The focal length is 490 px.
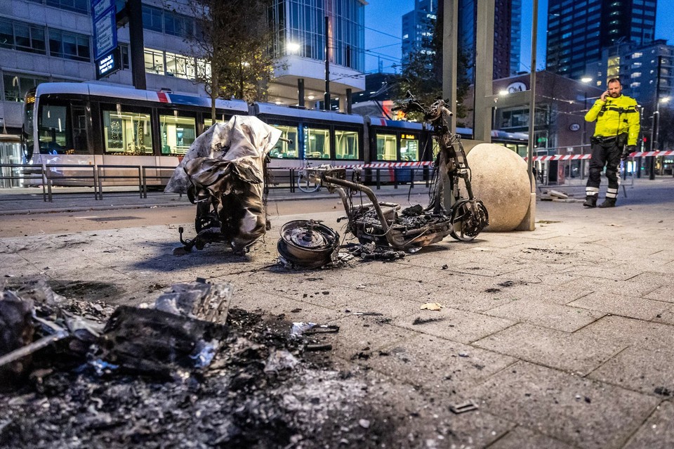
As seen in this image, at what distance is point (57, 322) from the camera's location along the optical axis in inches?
91.2

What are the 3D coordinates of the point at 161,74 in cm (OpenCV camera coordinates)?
(-1174, -1002, 3256)

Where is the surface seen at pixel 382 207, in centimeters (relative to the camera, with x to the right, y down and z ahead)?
(49, -18, 527)

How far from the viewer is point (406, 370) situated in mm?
2154

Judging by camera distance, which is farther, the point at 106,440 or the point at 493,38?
the point at 493,38

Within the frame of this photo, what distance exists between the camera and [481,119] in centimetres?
758

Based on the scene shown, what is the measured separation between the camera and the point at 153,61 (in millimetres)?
32406

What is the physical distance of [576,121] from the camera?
5550cm

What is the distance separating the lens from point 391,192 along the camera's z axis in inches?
676

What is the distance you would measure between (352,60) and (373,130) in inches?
909

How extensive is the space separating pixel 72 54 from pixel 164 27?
6.10 metres

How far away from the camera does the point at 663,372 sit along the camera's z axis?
2.09 meters

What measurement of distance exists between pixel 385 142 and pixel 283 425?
21.9m

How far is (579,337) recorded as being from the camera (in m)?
2.53

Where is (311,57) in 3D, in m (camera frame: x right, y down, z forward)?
(-2.09, -13.54, 39.53)

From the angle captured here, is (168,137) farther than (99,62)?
No

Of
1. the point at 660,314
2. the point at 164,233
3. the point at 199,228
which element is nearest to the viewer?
the point at 660,314

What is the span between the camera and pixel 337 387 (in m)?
2.00

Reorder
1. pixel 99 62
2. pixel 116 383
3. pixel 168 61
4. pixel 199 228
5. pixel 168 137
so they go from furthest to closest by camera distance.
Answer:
pixel 168 61
pixel 99 62
pixel 168 137
pixel 199 228
pixel 116 383

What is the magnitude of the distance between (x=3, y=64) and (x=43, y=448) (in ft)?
109

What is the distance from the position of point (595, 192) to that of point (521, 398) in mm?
9845

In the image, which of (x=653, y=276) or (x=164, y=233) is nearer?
(x=653, y=276)

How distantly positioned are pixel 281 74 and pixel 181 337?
36740mm
